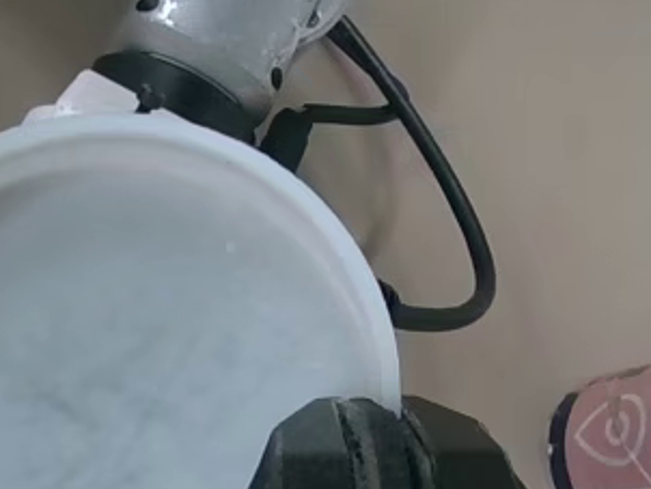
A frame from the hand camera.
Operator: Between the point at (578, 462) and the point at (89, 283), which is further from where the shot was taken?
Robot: Farther: the point at (578, 462)
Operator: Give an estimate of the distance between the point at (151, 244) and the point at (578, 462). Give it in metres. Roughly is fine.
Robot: That's roughly 0.23m.
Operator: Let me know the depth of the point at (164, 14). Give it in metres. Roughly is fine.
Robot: I'd say 0.22m.
